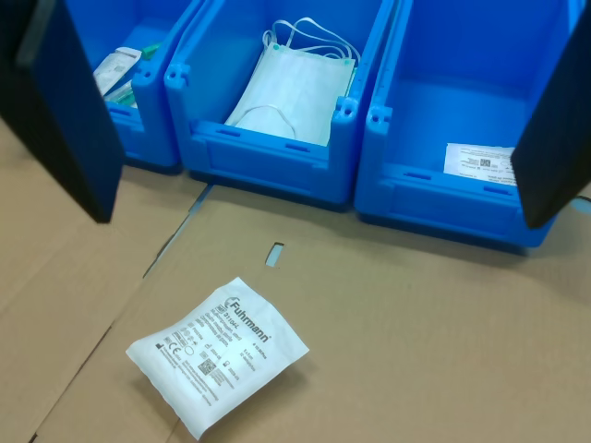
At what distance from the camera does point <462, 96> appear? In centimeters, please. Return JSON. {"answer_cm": 58.7}
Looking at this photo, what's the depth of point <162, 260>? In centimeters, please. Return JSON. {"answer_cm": 43.8}
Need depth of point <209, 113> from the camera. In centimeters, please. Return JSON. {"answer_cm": 49.8}
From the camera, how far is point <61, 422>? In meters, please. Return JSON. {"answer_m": 0.336}
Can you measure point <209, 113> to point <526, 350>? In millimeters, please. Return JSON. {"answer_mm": 315}
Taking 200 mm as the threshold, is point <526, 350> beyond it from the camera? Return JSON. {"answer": true}
